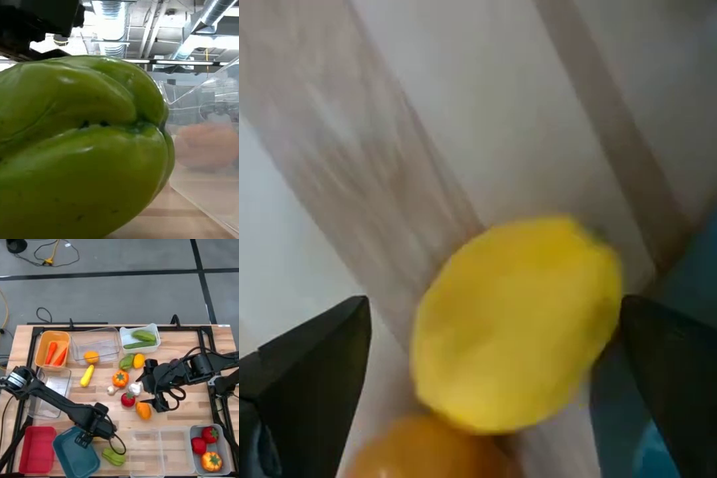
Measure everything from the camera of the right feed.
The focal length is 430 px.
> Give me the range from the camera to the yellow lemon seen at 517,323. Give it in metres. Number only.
0.106
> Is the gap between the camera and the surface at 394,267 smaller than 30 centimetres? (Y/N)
Y
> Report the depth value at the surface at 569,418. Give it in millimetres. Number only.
164
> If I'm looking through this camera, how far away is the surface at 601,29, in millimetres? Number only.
124
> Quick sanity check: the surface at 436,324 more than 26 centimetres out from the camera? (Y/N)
N
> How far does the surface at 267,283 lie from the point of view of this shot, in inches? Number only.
5.5
